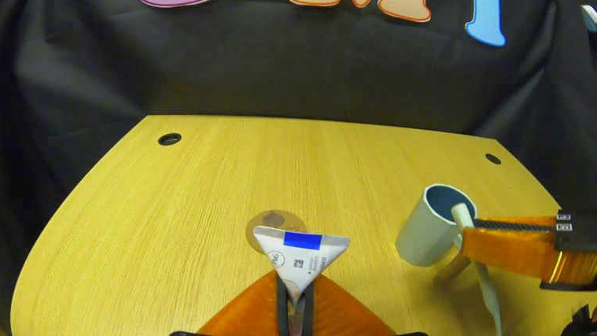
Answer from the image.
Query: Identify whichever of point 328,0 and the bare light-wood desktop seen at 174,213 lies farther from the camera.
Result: Point 328,0.
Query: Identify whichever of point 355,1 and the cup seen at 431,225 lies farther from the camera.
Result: Point 355,1.
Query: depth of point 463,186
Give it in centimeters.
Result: 43.9 cm.
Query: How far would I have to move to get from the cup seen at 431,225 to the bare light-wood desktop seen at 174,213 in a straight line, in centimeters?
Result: 33.6 cm.
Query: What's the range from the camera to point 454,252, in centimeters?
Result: 29.2 cm.
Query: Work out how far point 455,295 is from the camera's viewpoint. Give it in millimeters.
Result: 232 mm.
